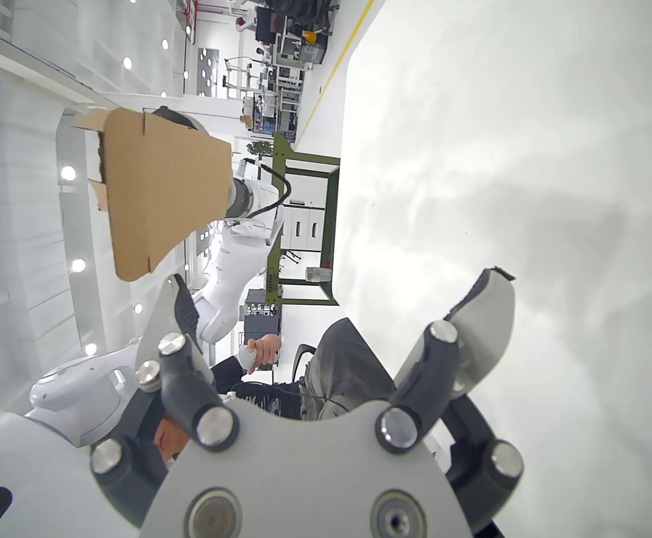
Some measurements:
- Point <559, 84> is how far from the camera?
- 0.14 meters.
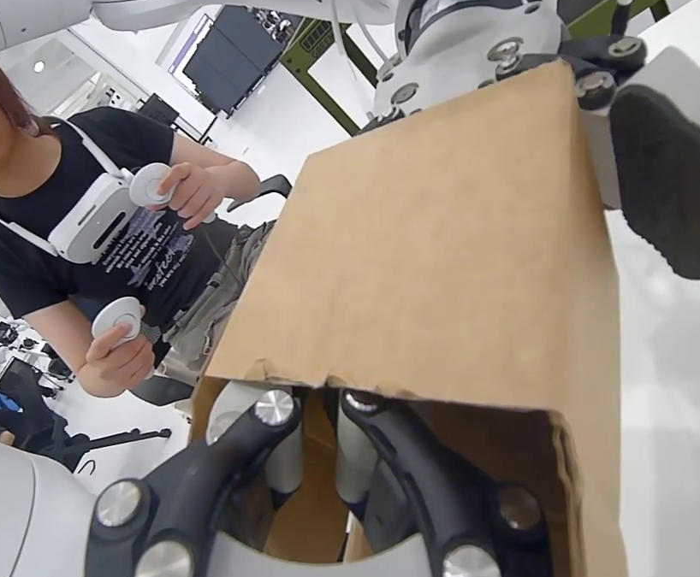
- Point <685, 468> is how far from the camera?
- 0.19 meters.
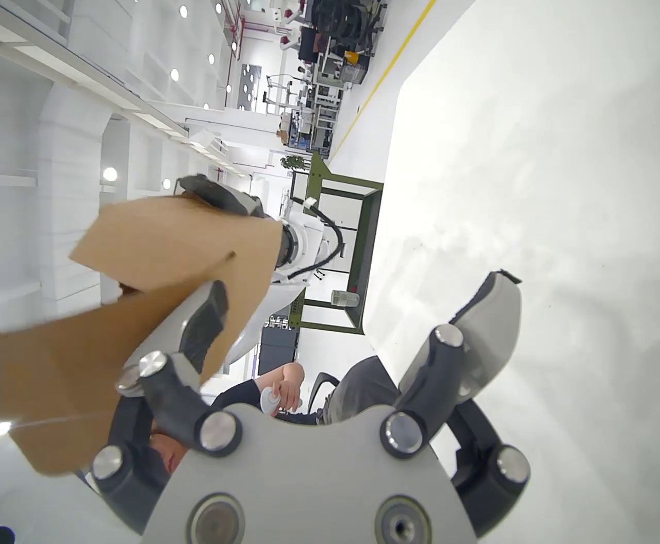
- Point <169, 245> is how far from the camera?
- 0.12 meters.
